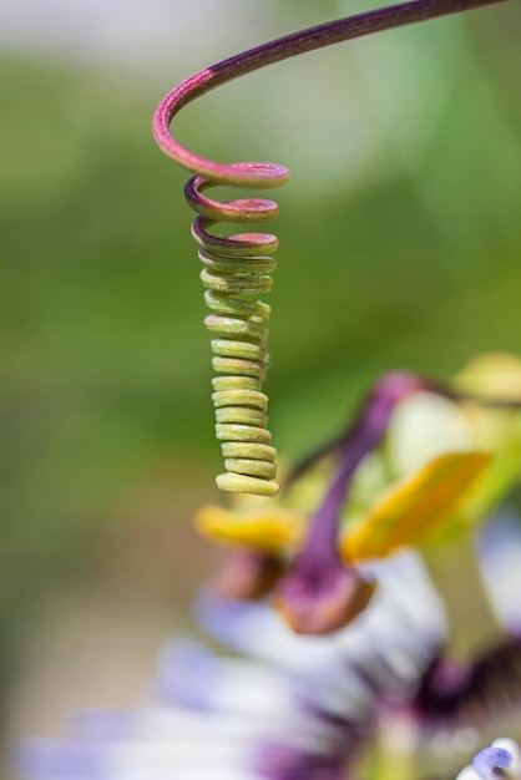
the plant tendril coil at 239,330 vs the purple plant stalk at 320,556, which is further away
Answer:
the purple plant stalk
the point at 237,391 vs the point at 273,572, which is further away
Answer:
the point at 273,572
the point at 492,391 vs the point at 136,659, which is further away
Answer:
the point at 136,659
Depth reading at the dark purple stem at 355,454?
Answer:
12.5 cm
